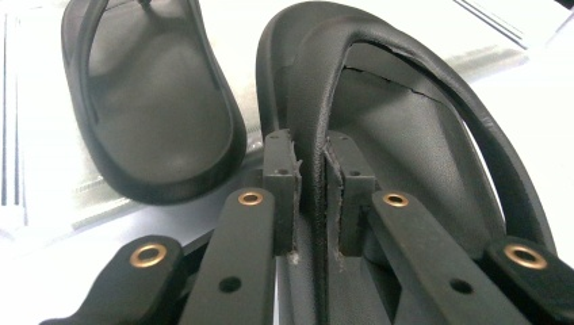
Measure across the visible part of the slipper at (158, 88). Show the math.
Real size ~ 9.2 cm
Edge pixels: (77, 120), (218, 66)
Apparent size = sqrt((218 - 77)**2 + (120 - 66)**2) = 151 px
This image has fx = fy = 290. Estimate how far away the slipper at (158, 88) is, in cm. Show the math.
Depth = focal length * real size / apparent size = 290 * 9.2 / 151 = 17.7 cm
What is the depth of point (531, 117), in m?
0.26
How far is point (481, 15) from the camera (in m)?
0.34
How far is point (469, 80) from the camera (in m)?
0.28
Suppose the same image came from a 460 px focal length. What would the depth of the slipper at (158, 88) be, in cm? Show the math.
Depth = focal length * real size / apparent size = 460 * 9.2 / 151 = 28.0 cm
